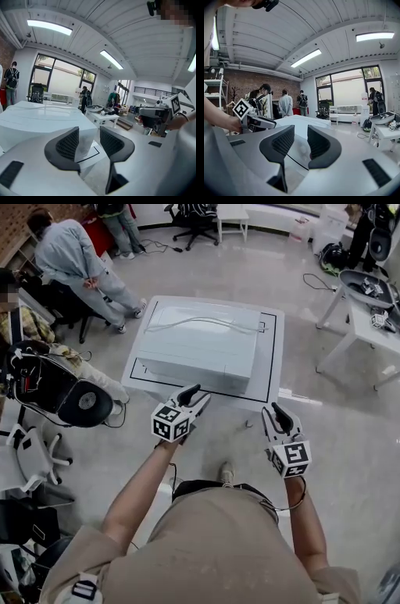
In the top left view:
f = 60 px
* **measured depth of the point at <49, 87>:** 89.5in.
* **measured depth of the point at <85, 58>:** 103.8in.
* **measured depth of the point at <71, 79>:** 115.6in.
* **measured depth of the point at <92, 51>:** 79.5in.
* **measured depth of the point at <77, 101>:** 106.2in.
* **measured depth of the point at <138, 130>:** 101.3in.
